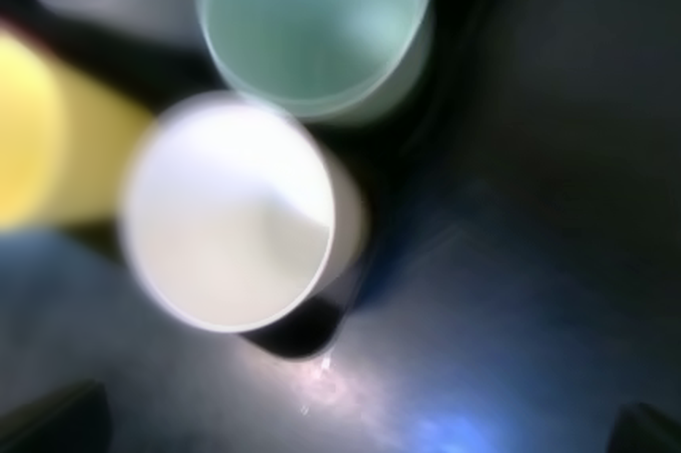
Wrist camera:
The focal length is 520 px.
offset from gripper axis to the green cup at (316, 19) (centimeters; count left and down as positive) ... +2.2, -5.4
